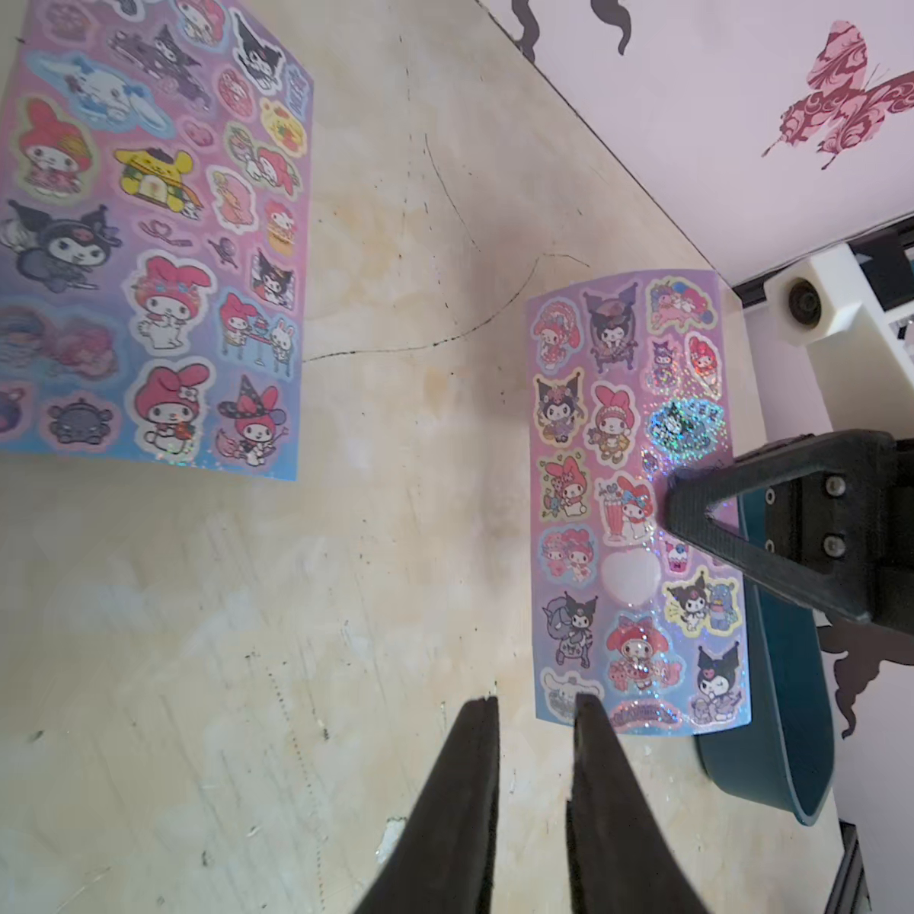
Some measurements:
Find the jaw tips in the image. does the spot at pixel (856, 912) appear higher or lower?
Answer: In the image, the spot at pixel (856, 912) appears lower than the jaw tips.
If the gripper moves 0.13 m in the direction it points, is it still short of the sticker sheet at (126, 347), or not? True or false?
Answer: False
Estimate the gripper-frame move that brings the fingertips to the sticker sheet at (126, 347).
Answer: Move 114 mm to the left, 44 mm up and 79 mm forward.
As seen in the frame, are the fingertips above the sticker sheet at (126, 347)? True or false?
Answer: False.
